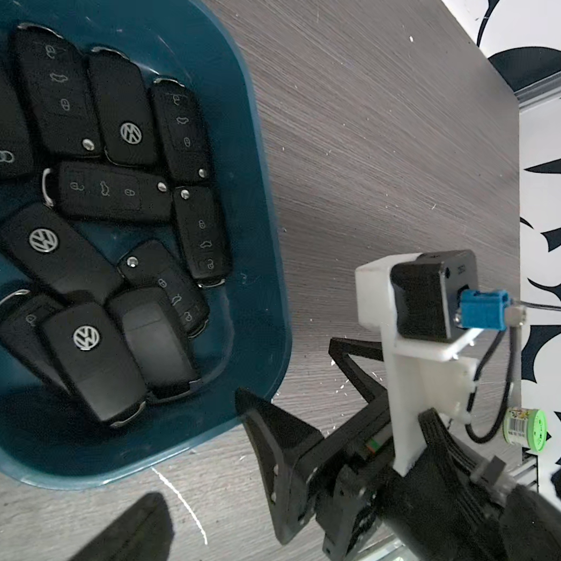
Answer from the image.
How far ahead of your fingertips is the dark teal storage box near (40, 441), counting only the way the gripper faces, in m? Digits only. 0.067
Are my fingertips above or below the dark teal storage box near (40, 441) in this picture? below
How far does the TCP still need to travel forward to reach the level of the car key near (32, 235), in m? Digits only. 0.124
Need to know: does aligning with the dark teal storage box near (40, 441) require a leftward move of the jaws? yes
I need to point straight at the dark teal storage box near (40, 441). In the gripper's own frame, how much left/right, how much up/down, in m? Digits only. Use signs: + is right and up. [-0.142, -0.044]
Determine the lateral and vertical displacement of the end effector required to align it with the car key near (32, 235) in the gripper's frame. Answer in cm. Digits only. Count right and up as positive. [-15.8, 3.5]
